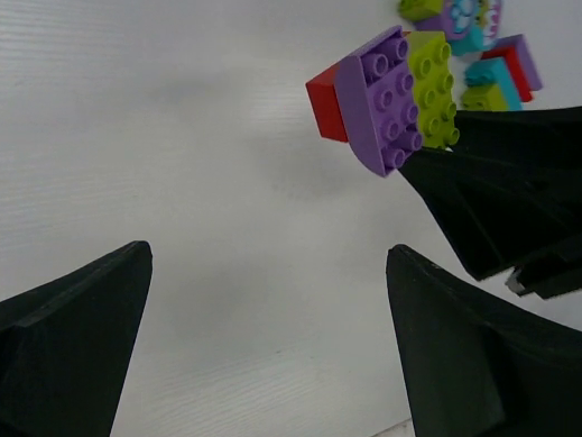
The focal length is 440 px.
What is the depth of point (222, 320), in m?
0.339
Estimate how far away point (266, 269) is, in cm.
35.1
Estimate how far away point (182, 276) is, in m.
0.319
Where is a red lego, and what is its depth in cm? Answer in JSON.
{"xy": [322, 89], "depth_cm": 20.6}
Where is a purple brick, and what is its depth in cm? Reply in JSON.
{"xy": [373, 80], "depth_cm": 19.2}
